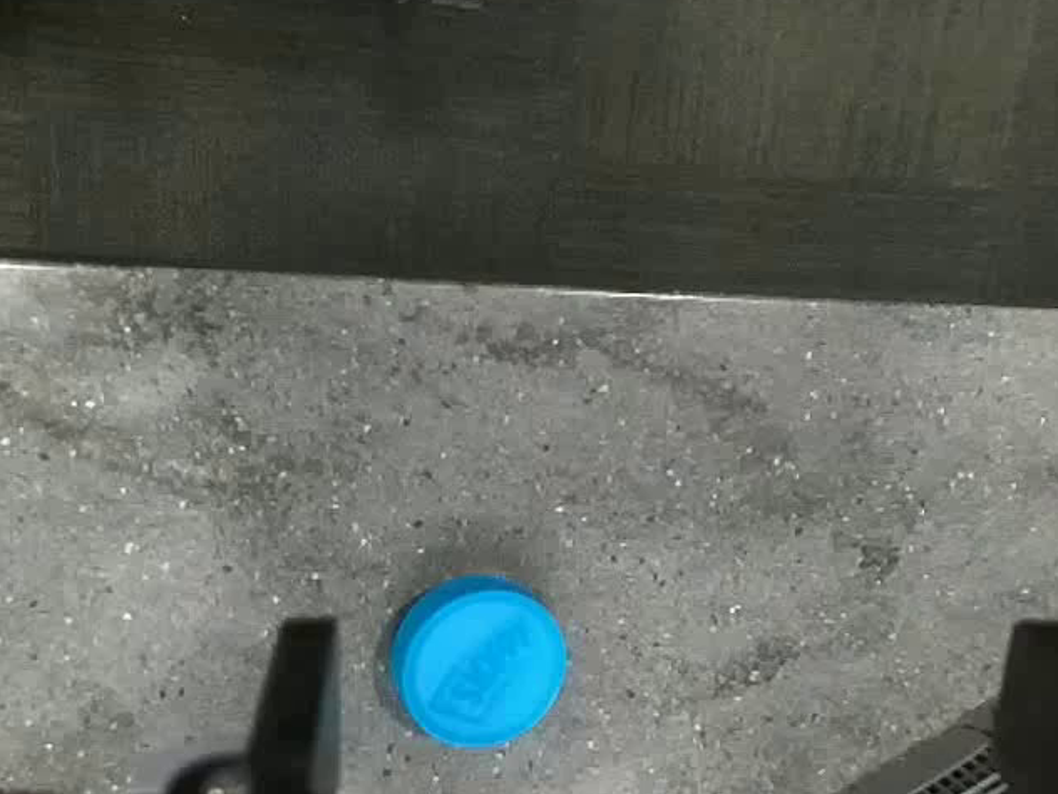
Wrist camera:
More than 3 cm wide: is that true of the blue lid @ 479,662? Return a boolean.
True
